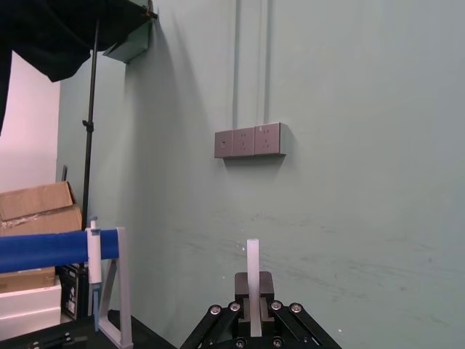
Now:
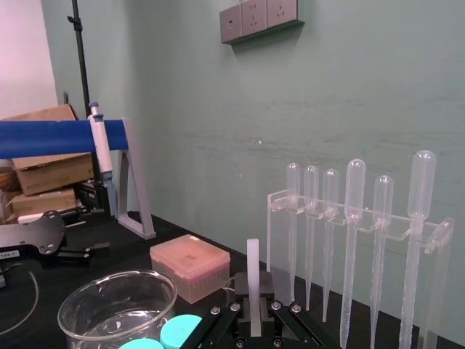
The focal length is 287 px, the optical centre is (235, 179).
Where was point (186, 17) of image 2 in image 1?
[186, 128]
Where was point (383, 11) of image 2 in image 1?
[348, 160]
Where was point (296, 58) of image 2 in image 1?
[278, 181]
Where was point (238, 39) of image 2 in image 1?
[229, 157]
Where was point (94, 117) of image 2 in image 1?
[91, 231]
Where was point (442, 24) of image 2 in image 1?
[394, 179]
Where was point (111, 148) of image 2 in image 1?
[102, 258]
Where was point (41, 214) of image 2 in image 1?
[14, 292]
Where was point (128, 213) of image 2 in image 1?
[109, 314]
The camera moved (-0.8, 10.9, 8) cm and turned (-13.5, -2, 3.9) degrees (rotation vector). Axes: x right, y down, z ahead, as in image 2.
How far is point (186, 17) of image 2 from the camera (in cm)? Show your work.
In image 1: (186, 128)
Lens distortion: small
Without the rotation = (186, 128) rotated by (13.5, 2, -3.9) degrees = (187, 58)
Shift in y = 58 - 17 = 41 px
Pixels from centre = 58 - 179 = -121 px
Depth = (focal length * move down - pixels from centre * move ahead) / shift = (287 * 10.9 - (-121) * 8) / 41 = (3128.3 - (-968)) / 41 = 4096.3 / 41 = 99.9 cm
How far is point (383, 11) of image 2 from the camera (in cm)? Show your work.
In image 1: (348, 160)
Lens distortion: small
Without the rotation = (348, 160) rotated by (13.5, 2, -3.9) degrees = (362, 80)
Shift in y = 80 - 11 = 69 px
Pixels from centre = 80 - 179 = -99 px
Depth = (focal length * move down - pixels from centre * move ahead) / shift = (287 * 10.9 - (-99) * 8) / 69 = (3128.3 - (-792)) / 69 = 3920.3 / 69 = 56.8 cm
